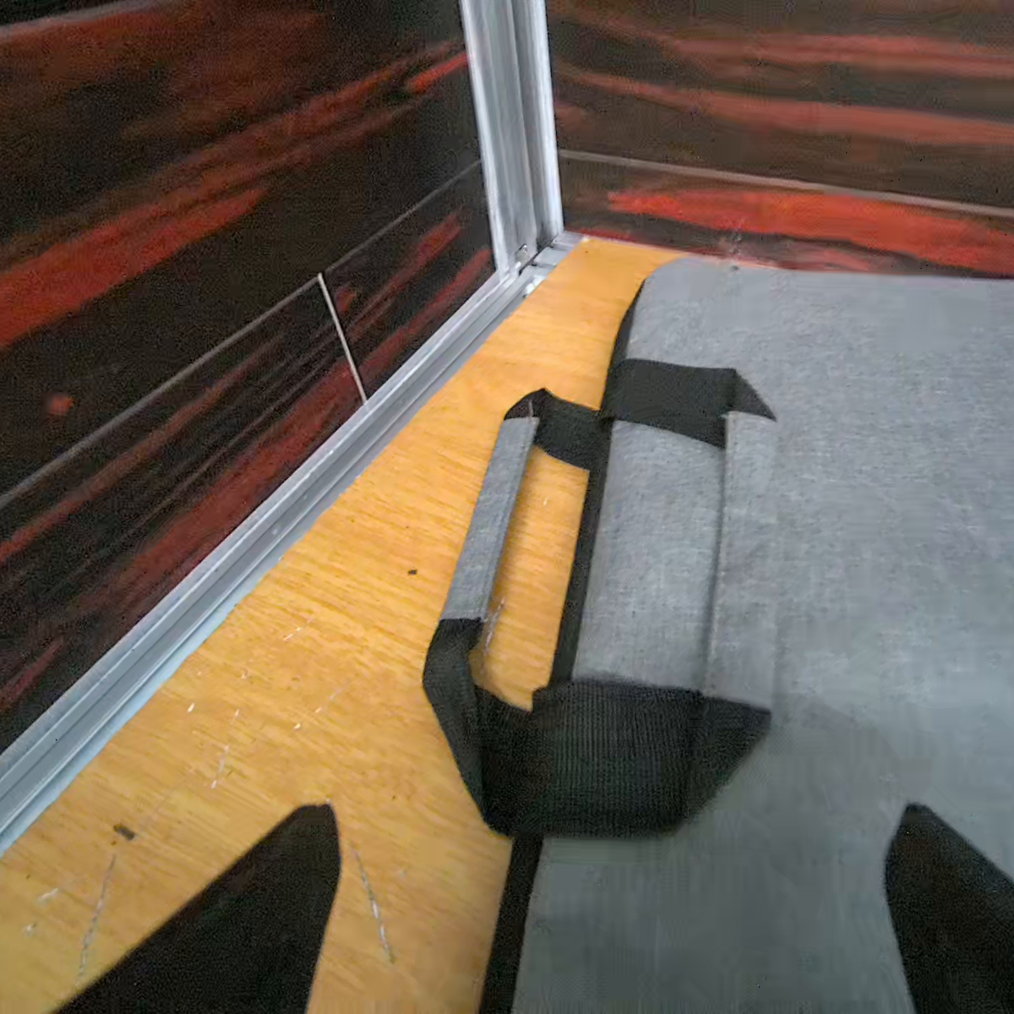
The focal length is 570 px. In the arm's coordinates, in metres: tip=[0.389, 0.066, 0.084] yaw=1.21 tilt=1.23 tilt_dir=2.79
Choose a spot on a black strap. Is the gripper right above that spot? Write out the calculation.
Black strap: at (593, 755)
Spot straight below the gripper: (590, 887)
Gap right in the image ≈ 0.001 m
Gap up in the image ≈ 0.026 m
Image right, in the arm's axes = (cos(yaw), sin(yaw)) = (cos(1.21), sin(1.21)) = (0.353, 0.936)
Image up, in the arm's axes = (-sin(yaw), cos(yaw)) = (-0.936, 0.353)
Move = gap right × image right + gap up × image up = 0.001 × (0.353, 0.936) + 0.026 × (-0.936, 0.353) = (-0.024, 0.010) m
Target = tip + move = (0.389, 0.066) + (-0.024, 0.010) = (0.365, 0.076) m
Length of the move = √((-0.024)² + 0.010²) = 0.026 m
Lined up (within 0.02 m)? 0.026 ≥ 0.02, so no
